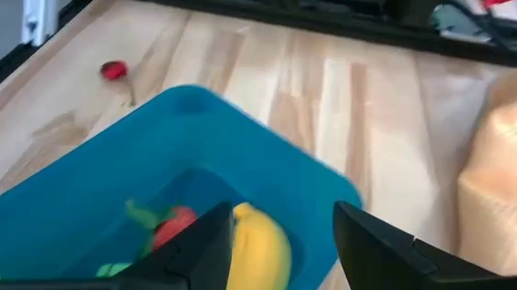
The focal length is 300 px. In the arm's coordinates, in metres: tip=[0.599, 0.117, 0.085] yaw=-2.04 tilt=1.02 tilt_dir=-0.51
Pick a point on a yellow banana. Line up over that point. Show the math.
Yellow banana: pixel (259, 260)
Spot straight below the gripper: (276, 265)
Error right in the image: about -0.009 m
Error up in the image: about 0.001 m
Image right, in the arm's axes = (cos(yaw), sin(yaw)) = (cos(-2.04), sin(-2.04)) = (-0.452, -0.892)
Image up, in the arm's axes = (-sin(yaw), cos(yaw)) = (0.892, -0.452)
Move = error right * image right + error up * image up = -0.009 * (-0.452, -0.892) + 0.001 * (0.892, -0.452) = (0.005, 0.008) m
Goal = tip + move = (0.599, 0.117) + (0.005, 0.008) = (0.604, 0.125) m
Distance to move = sqrt(0.005^2 + 0.008^2) = 0.009 m
Lined up before moving (within 0.02 m)? 0.009 < 0.02, so yes
